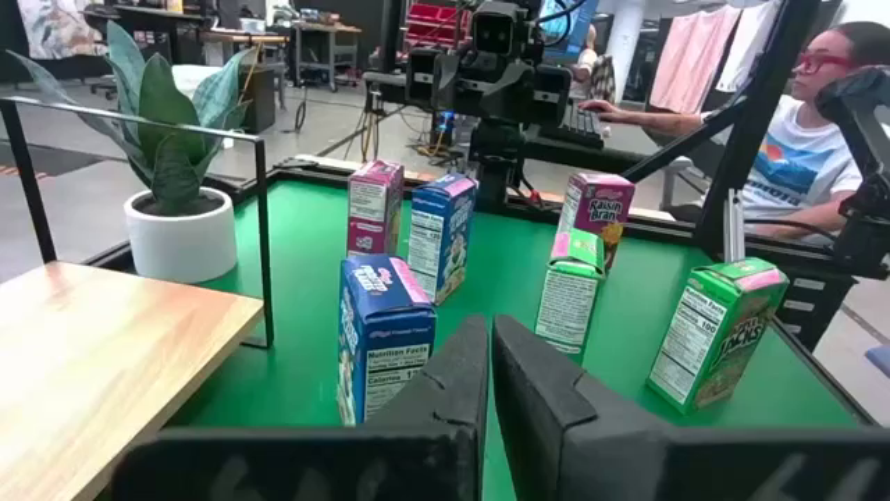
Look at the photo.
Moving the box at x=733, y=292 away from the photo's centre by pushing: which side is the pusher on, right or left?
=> Left
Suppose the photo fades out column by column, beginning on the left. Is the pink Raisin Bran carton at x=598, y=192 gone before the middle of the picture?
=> No
